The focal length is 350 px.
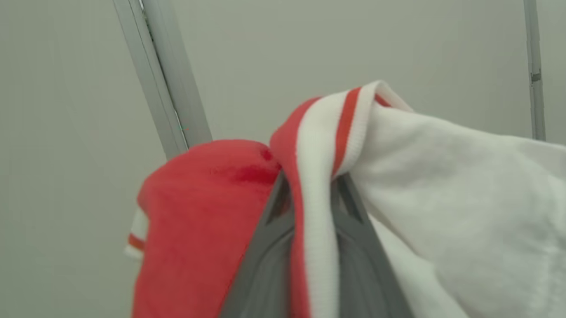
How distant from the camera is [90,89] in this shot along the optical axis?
1.413 ft

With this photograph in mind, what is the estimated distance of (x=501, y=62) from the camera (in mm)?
884

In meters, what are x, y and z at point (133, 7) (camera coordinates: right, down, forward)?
(-0.187, -0.192, 0.446)

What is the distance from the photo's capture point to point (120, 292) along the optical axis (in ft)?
1.554

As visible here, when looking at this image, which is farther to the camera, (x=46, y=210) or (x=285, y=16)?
(x=285, y=16)

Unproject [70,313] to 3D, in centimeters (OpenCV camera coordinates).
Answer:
(-25.9, 19.0, 44.7)

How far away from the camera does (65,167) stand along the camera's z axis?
42.7 cm

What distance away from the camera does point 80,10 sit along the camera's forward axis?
1.368 feet

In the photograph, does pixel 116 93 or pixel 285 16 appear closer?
pixel 116 93

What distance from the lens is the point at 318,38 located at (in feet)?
1.895

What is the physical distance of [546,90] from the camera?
0.997m

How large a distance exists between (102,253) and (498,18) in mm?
1029

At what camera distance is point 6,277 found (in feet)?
1.348

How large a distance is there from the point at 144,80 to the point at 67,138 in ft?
0.366

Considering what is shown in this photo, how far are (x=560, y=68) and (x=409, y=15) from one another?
648mm

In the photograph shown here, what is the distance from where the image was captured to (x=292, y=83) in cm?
56.4

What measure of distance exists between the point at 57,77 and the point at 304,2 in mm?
363

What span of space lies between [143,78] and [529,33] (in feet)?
3.581

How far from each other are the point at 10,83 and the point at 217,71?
0.232 m

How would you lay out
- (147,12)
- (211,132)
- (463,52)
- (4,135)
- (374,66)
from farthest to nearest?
(463,52)
(374,66)
(211,132)
(147,12)
(4,135)

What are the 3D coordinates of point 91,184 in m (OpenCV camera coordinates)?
(-0.231, 0.031, 0.443)

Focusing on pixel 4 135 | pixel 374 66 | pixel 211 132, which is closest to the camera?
pixel 4 135

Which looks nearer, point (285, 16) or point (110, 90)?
point (110, 90)
